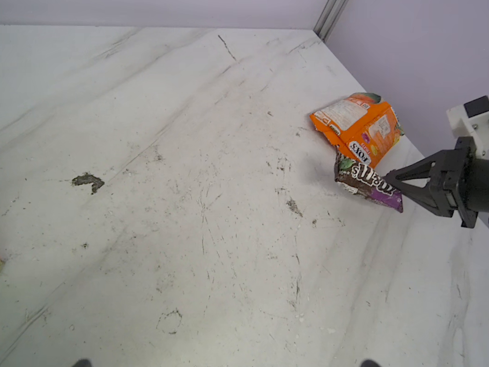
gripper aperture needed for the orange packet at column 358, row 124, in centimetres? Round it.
About 11 cm across.
